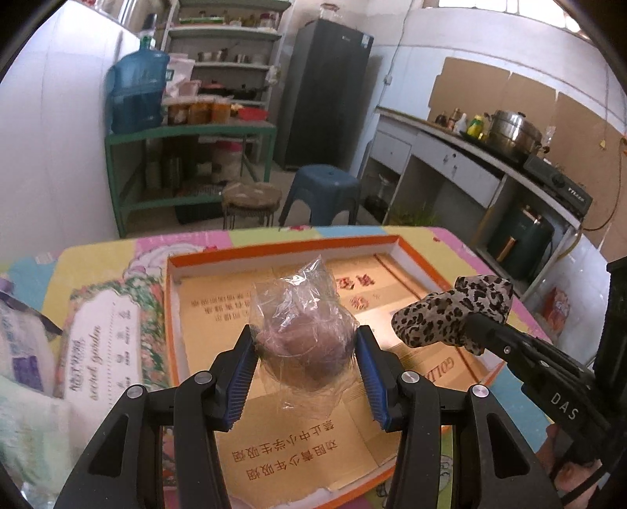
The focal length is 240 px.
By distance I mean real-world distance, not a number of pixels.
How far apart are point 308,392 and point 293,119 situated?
2116 millimetres

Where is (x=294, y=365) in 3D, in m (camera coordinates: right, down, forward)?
(-0.006, 0.040, 0.094)

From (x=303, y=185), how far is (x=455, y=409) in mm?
1063

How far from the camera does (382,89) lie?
1.680 m

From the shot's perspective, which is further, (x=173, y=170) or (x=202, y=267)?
(x=173, y=170)

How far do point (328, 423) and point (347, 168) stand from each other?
249.0 cm

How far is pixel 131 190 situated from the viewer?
1110 millimetres

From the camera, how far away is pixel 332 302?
110 millimetres

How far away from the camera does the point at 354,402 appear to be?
0.162 metres

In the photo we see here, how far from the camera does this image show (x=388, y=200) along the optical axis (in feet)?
4.455

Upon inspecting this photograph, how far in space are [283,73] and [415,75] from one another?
3.947 feet

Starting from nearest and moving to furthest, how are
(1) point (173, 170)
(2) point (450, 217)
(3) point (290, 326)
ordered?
(3) point (290, 326)
(2) point (450, 217)
(1) point (173, 170)

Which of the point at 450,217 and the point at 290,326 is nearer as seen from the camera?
the point at 290,326

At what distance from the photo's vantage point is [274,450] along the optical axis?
123 mm

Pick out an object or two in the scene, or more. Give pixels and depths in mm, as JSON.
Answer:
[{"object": "open orange-rimmed cardboard box", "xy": [274, 254], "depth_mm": 255}, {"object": "blue stool", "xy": [321, 191], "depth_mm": 975}, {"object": "small round stool", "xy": [251, 199], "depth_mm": 871}, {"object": "green shelf", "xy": [188, 132], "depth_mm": 826}, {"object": "floral tissue pack", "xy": [106, 337], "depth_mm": 101}]

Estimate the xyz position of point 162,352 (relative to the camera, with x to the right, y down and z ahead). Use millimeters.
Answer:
(-89, 51, 121)

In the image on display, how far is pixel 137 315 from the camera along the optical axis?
122 mm

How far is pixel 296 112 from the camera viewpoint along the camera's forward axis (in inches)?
67.54
